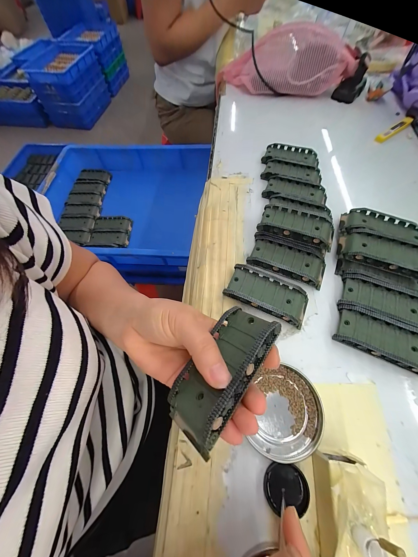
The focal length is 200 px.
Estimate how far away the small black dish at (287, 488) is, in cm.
17.2
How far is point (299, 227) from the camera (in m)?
0.265
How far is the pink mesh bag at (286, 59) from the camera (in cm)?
47.6
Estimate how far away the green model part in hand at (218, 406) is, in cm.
14.9
